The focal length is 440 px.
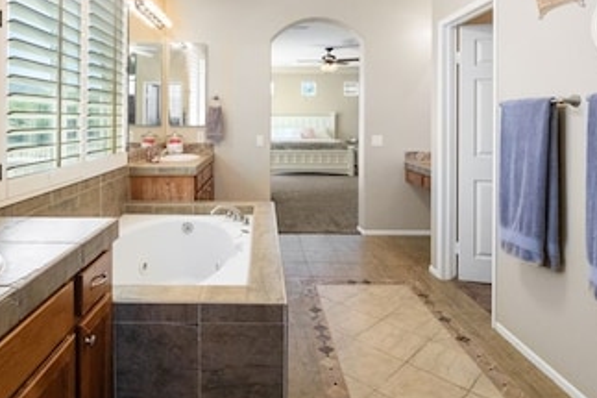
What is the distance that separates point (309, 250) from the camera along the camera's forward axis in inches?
169

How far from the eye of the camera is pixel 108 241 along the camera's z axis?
5.17 ft

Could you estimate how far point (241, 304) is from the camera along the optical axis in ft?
5.46

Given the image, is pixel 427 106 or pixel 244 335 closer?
pixel 244 335

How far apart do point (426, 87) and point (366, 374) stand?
3196 millimetres

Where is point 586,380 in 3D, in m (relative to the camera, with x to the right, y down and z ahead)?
(1.24, 0.76, 2.23)

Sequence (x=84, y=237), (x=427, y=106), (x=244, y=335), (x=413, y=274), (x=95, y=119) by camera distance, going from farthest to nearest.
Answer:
(x=427, y=106) > (x=413, y=274) > (x=95, y=119) > (x=244, y=335) > (x=84, y=237)

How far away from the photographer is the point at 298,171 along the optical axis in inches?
393

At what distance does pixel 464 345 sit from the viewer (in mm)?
2741

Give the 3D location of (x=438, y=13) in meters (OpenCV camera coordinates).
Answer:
(1.06, -1.44, 3.29)

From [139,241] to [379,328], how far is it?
160 centimetres

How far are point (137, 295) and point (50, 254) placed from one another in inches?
19.5

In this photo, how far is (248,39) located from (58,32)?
260cm

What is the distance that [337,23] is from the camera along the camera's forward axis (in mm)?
4449

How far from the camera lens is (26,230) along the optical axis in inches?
57.2

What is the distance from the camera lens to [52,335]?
1.22 meters

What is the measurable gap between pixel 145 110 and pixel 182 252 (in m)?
1.70

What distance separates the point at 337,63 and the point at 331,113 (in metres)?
2.22

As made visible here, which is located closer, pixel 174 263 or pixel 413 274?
pixel 174 263

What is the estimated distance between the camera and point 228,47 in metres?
4.31

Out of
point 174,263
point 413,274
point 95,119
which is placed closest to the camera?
point 95,119

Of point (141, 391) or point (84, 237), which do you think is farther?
point (141, 391)

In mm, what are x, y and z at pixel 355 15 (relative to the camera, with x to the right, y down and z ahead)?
(582, -1948, 4419)
